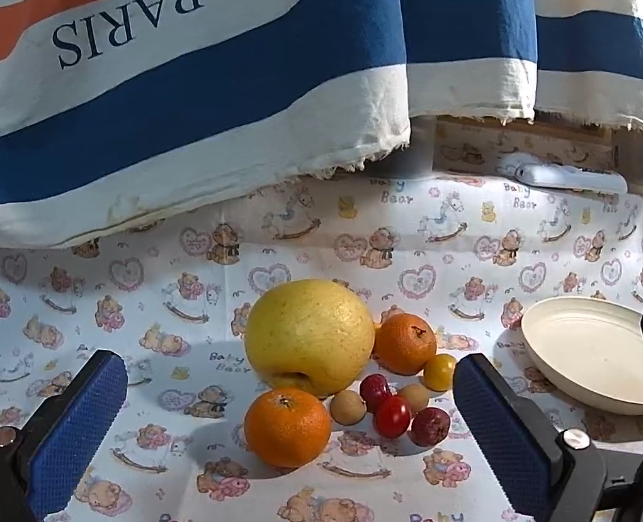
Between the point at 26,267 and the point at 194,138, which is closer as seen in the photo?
the point at 194,138

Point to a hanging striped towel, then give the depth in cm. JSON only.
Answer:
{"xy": [164, 30], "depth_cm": 22.2}

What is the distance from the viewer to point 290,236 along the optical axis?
321 mm

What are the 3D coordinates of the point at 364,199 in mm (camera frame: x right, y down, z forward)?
(36, -50, 316)

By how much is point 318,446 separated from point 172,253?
0.207 metres

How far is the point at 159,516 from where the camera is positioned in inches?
6.29

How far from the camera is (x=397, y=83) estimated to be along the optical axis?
0.202m

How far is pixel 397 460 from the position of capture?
21.3 centimetres

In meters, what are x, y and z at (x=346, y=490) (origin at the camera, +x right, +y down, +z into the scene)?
(0.016, 0.130, 0.191)

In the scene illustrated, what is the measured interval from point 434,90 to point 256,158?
0.495ft

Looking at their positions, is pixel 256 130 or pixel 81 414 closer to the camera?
pixel 81 414

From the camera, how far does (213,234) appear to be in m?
0.316

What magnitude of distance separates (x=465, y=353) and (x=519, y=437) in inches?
10.90

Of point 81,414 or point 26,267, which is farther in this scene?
point 26,267

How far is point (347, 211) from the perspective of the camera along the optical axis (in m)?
0.317

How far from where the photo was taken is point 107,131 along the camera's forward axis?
0.766 ft

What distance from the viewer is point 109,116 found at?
23.2 cm

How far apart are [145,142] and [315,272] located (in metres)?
0.176
